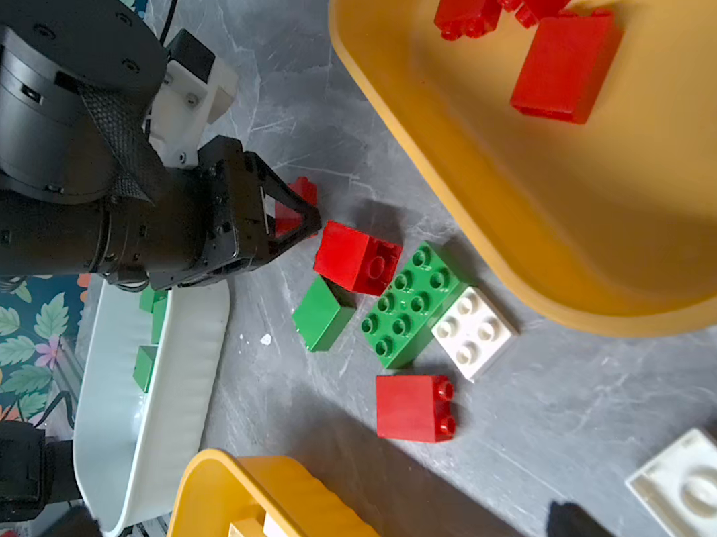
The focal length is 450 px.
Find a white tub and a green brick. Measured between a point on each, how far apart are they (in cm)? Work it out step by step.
White tub: at (148, 424), depth: about 35.8 cm
Green brick: at (426, 287), depth: about 23.9 cm
Offset across the image: about 21.9 cm
Depth offset = 35.8 - 23.9 = 11.9 cm
Straight-line distance = sqrt(offset across the image^2 + depth offset^2) = sqrt(21.9^2 + 11.9^2) = 24.9 cm
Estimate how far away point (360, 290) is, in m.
0.267
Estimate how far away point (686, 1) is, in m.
0.186
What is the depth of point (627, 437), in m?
0.182
